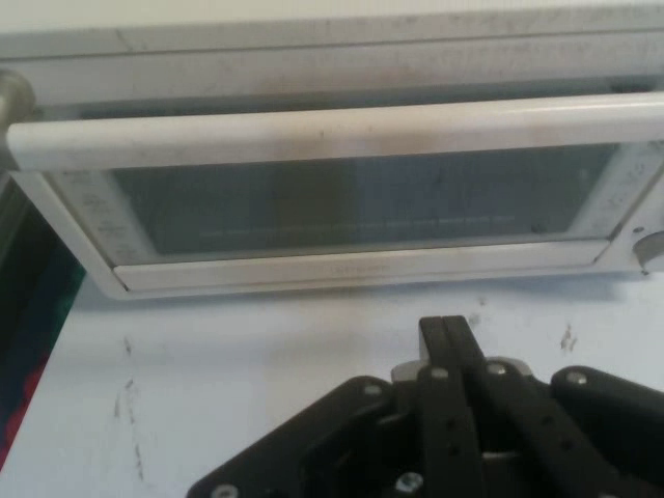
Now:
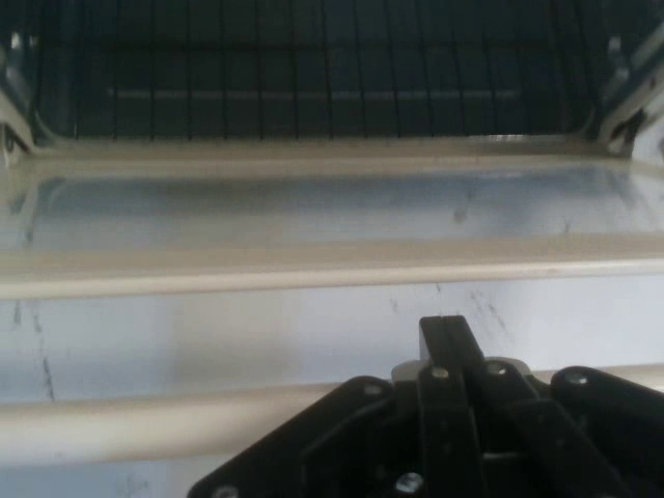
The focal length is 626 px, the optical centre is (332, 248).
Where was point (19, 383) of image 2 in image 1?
[117, 464]
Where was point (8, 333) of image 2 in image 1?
[110, 424]
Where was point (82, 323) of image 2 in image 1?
[166, 414]
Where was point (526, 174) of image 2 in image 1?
[527, 280]
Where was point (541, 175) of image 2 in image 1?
[540, 281]
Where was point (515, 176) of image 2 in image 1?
[517, 283]
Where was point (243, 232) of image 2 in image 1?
[292, 337]
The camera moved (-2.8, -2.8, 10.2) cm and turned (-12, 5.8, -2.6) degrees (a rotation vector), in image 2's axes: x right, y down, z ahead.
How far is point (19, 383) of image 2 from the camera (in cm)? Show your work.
Match in image 1: (117, 464)
Lens distortion: small
With the camera's turn undone = (117, 464) rotated by (12, -5.8, 2.6) degrees = (49, 320)
Shift in y = 320 - 383 = -63 px
Pixels from centre = 320 - 248 = 72 px
Depth = (focal length * move down - pixels from centre * move ahead) / shift = (626 * (-2.8) - 72 * 10.2) / (-63) = (-1752.8 - 734.4) / (-63) = -2487.2 / (-63) = 39.5 cm
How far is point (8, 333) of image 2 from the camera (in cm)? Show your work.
Match in image 1: (110, 424)
Lens distortion: small
With the camera's turn undone = (110, 424) rotated by (12, -5.8, 2.6) degrees = (40, 281)
Shift in y = 281 - 333 = -52 px
Pixels from centre = 281 - 248 = 33 px
Depth = (focal length * move down - pixels from centre * move ahead) / shift = (626 * (-2.8) - 33 * 10.2) / (-52) = (-1752.8 - 336.6) / (-52) = -2089.4 / (-52) = 40.2 cm
